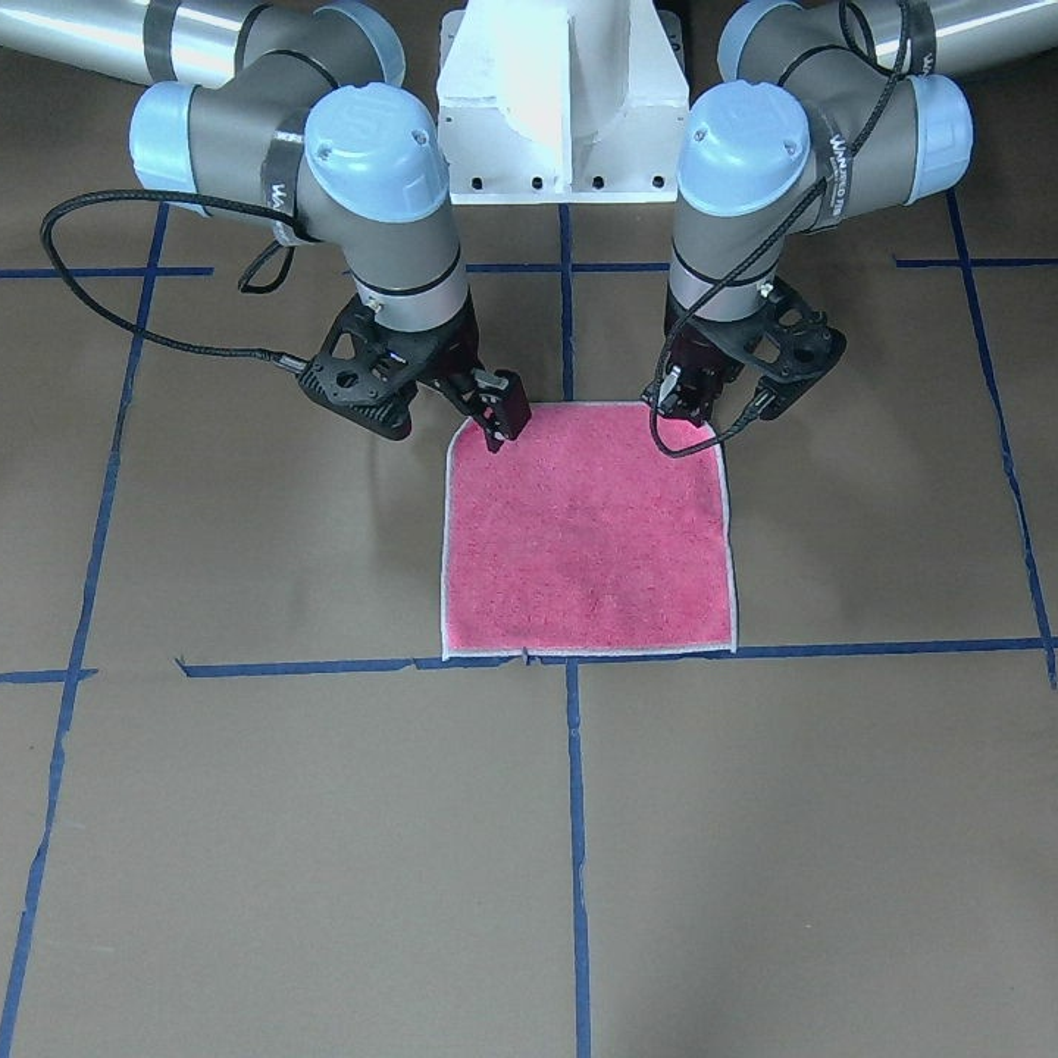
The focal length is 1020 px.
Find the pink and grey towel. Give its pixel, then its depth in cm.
(567, 529), 88.4 cm
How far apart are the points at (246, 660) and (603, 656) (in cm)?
28.6
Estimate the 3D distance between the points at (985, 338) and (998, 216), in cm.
16.0
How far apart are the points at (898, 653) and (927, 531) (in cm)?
11.7
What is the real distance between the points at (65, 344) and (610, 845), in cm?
66.8
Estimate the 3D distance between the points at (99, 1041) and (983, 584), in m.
0.758
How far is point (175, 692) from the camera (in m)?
0.811
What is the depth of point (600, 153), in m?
1.027
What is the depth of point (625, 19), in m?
0.961
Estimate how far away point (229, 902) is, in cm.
74.9
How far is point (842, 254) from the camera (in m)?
1.013
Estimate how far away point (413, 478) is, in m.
0.891
